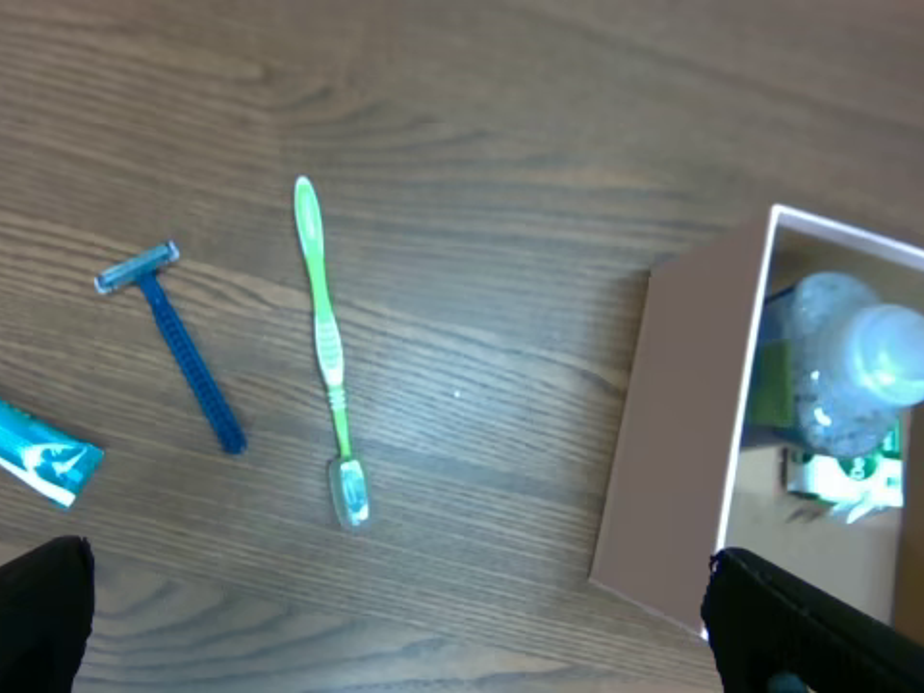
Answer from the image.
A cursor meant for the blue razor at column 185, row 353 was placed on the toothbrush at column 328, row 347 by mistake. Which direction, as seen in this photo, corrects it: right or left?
Left.
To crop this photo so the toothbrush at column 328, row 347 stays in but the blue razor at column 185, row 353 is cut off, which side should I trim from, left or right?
Left.
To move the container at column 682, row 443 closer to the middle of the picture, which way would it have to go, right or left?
Left.
